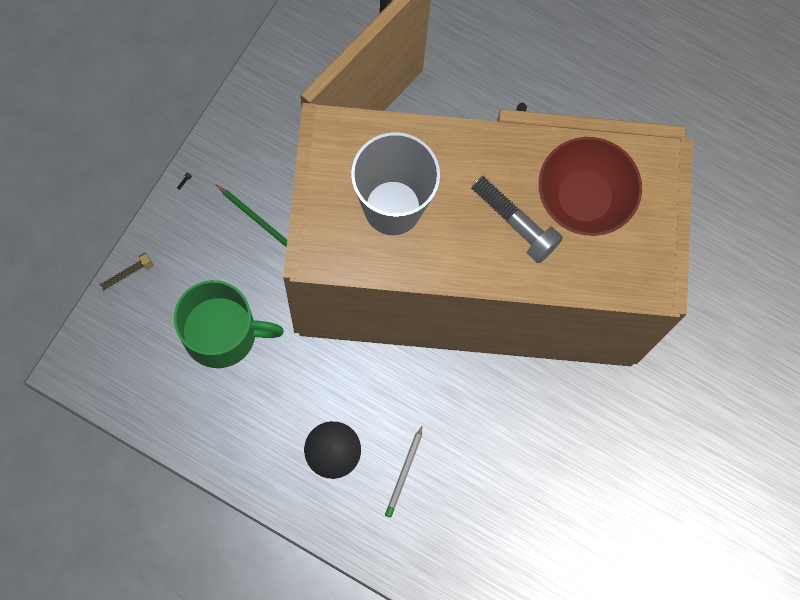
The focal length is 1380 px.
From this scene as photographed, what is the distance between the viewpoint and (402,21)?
153.1 cm

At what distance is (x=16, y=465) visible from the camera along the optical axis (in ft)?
8.228

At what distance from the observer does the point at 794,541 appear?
64.05 inches

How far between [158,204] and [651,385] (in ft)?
2.114

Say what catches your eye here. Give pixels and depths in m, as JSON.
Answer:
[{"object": "cup", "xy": [395, 181], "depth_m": 1.441}, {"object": "bolt", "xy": [128, 271], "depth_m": 1.668}]

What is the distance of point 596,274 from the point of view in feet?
4.688

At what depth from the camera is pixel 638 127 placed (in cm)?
147.0

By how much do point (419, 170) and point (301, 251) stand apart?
150 millimetres

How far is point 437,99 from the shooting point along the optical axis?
5.738 ft

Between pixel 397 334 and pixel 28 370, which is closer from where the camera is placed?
pixel 397 334

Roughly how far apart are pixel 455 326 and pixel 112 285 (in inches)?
16.95

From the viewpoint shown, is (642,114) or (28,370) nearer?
(642,114)

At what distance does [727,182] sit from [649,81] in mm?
164

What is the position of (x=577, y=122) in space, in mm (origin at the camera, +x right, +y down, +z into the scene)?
(190, -190, 1469)

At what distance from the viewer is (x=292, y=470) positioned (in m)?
1.629

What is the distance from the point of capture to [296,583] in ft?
8.111

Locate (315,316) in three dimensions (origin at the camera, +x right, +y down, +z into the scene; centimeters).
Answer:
(-9.6, 1.9, 156.1)

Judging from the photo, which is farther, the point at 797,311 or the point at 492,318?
the point at 797,311
